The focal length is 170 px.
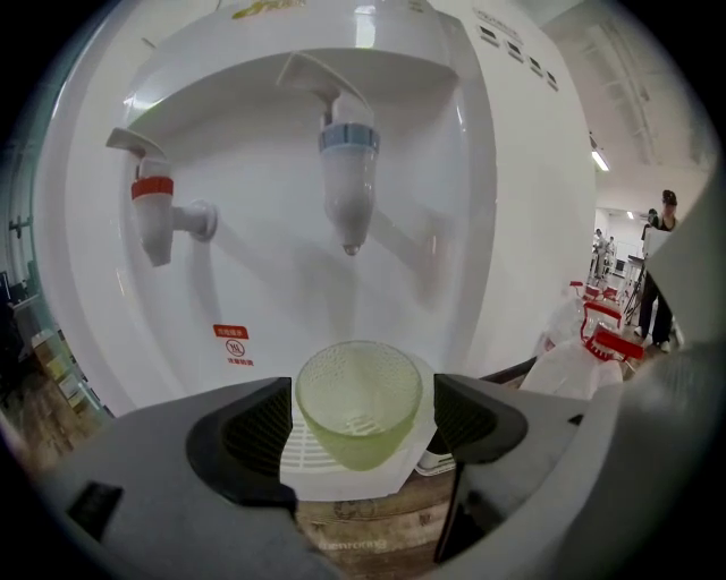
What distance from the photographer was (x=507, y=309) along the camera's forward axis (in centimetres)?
44.3

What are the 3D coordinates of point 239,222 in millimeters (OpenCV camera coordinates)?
(-94, -52, 108)

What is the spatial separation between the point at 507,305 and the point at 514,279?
0.086m

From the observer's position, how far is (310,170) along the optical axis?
100 mm

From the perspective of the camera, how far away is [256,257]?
0.121 metres

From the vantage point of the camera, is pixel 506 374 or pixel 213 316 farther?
pixel 506 374

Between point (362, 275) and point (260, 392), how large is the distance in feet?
0.330

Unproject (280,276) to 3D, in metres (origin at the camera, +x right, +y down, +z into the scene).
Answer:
(-0.066, -0.011, 0.128)

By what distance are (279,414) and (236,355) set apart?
5.37 inches

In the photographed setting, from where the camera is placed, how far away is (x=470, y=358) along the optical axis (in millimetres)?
507

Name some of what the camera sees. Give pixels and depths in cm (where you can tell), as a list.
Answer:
- pale green translucent cup (357, 401)
- red tap (152, 216)
- white water dispenser (250, 259)
- blue tap (347, 180): 6.9 cm

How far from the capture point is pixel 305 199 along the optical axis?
0.352 ft

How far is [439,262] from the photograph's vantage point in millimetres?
129

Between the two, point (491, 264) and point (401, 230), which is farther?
point (491, 264)

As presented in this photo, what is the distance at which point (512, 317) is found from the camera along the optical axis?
45.6cm

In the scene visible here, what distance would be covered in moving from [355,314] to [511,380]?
784 mm

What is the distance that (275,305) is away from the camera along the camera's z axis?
139 mm

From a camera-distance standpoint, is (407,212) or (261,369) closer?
(407,212)
